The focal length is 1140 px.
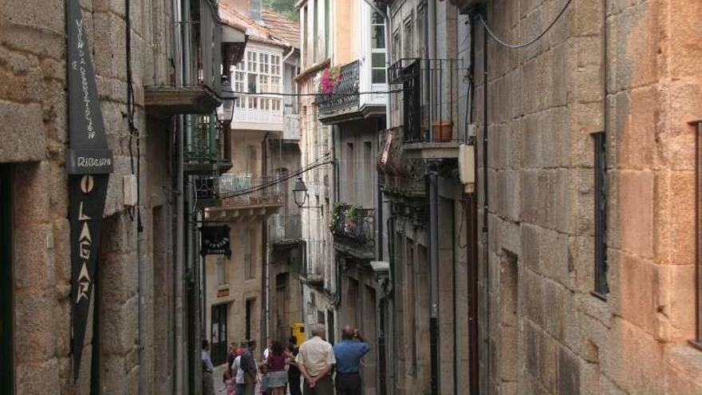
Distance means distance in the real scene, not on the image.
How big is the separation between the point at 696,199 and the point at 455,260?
9.79 meters

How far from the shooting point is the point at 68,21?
266 inches

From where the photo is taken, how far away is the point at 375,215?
984 inches

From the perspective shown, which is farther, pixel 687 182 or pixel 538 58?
pixel 538 58

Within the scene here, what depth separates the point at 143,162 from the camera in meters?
10.6

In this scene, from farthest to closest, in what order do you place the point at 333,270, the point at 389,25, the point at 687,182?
the point at 333,270 → the point at 389,25 → the point at 687,182

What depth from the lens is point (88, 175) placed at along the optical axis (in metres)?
6.92

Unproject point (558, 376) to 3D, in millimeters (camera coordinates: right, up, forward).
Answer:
(1453, -1255, 7984)

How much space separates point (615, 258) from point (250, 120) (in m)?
31.8

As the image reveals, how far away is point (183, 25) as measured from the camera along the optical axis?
1464cm

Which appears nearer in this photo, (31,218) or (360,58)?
(31,218)

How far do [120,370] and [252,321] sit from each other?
30.2 m

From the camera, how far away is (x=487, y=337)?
1128 centimetres

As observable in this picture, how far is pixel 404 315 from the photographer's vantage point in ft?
65.5

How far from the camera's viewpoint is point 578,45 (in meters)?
7.21

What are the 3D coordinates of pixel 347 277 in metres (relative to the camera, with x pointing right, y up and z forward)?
(-0.09, -1.99, 28.39)

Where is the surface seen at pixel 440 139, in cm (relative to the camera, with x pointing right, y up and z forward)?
(108, 70, 1373)

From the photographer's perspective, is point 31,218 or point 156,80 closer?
point 31,218

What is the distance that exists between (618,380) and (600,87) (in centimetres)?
189

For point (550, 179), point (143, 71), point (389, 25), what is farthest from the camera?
point (389, 25)

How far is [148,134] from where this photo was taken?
40.0ft

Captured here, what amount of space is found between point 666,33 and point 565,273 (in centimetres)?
261

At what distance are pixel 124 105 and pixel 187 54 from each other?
509 centimetres
